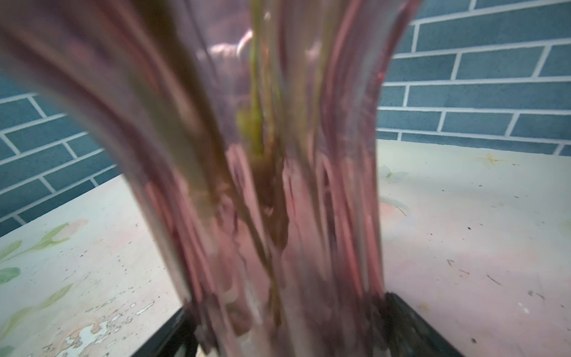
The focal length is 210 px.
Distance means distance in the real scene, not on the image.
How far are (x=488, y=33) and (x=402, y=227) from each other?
0.29m

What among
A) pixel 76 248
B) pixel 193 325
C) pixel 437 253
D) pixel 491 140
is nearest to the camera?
pixel 193 325

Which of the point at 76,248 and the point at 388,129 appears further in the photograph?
the point at 388,129

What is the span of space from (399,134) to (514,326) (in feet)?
1.10

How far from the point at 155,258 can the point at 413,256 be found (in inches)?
11.64

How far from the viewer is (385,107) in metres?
0.41

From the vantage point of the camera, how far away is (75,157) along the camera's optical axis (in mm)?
454

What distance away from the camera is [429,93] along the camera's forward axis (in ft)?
1.19

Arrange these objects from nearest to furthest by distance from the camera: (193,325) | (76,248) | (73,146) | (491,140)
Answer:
(193,325) → (76,248) → (491,140) → (73,146)

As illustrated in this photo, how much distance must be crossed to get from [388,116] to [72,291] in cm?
54.0

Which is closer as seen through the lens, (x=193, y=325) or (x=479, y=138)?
(x=193, y=325)

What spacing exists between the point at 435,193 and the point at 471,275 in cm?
11.8

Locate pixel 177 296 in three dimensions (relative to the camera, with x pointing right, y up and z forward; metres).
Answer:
(-0.111, -0.114, 0.208)

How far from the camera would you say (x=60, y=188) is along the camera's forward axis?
442 millimetres

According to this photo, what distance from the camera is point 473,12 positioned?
0.960 feet

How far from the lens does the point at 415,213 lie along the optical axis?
0.814 feet

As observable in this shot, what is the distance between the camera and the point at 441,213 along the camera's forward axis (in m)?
0.24

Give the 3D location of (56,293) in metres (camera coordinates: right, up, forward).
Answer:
(-0.264, -0.124, 0.237)

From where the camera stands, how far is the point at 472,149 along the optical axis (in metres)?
0.34

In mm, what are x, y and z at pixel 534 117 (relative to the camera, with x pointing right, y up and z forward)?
(373, 86, 305)

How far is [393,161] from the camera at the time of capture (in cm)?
34.5

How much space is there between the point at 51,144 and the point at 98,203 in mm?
161
